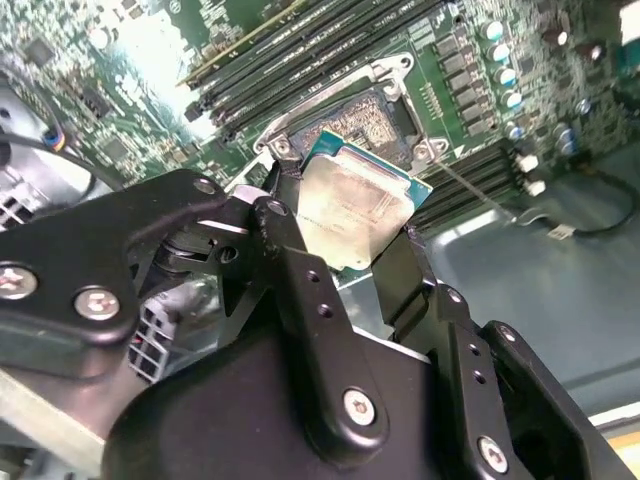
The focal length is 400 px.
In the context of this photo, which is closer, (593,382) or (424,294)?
(424,294)

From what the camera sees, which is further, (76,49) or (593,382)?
(76,49)

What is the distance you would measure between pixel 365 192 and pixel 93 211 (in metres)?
0.087

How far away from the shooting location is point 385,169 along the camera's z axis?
13.8cm

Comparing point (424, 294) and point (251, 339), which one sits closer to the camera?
point (251, 339)

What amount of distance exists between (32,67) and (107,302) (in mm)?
211

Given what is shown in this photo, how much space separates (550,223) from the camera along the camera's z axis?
0.242 metres

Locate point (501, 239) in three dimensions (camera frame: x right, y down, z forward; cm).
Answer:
(11.9, 0.1, 25.6)

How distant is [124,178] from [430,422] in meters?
0.233

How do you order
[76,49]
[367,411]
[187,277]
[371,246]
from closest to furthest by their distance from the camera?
[367,411] → [187,277] → [371,246] → [76,49]

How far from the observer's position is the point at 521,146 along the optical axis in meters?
0.227

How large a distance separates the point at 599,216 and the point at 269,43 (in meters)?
0.206

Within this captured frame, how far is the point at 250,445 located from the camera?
0.056 metres

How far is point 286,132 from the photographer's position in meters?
0.230

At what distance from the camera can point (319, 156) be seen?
13.1 centimetres

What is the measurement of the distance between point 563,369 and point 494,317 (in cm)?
4.3

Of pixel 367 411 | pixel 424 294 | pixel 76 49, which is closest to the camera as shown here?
pixel 367 411

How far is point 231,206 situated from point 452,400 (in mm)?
74

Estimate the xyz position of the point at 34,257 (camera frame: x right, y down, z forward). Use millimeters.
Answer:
(-44, 3, 61)

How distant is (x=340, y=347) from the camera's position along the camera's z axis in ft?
0.233

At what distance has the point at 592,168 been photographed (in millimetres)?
244

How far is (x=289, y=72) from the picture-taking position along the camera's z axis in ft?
0.694

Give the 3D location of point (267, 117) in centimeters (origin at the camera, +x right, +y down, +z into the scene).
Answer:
(-2.9, -6.9, 22.7)
